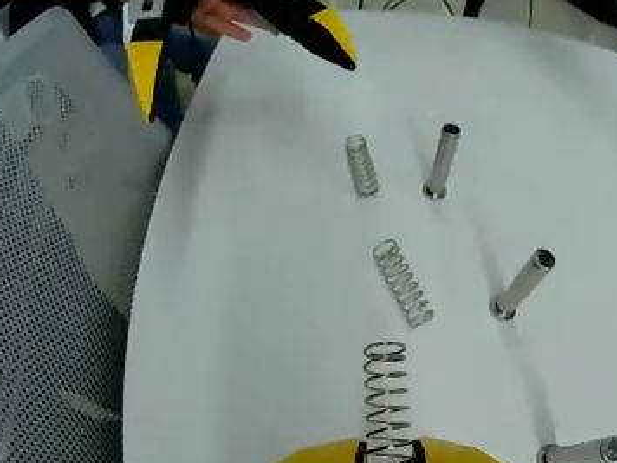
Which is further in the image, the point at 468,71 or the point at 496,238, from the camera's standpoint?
the point at 468,71

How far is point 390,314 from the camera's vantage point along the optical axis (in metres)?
0.195

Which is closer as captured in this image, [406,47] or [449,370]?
[449,370]

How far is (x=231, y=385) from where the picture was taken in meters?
0.179

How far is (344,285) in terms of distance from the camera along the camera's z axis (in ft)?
0.686

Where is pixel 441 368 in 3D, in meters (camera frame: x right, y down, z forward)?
(0.068, 0.071, 0.173)

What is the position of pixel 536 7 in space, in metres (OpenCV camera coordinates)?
(2.221, -2.520, 2.819)

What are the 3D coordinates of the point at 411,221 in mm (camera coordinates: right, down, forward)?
(67, -8, 233)

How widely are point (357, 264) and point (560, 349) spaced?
0.134 m

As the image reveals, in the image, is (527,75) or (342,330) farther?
(527,75)

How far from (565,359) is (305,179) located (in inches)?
8.28

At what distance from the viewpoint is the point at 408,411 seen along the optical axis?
0.161 meters

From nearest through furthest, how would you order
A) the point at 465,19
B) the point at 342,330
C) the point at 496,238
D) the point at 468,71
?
the point at 342,330, the point at 496,238, the point at 468,71, the point at 465,19

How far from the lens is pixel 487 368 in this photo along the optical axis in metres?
0.169

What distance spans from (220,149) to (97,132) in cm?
10.5

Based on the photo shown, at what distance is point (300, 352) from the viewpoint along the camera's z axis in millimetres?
187

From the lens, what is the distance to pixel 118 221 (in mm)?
249

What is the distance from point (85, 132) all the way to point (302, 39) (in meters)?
0.167

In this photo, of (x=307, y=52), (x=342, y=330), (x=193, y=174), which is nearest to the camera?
(x=342, y=330)

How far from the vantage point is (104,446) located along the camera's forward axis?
17.7 cm

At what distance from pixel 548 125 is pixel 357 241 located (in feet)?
0.794

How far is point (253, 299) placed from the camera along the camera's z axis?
8.22 inches

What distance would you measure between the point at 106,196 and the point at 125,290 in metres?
0.069
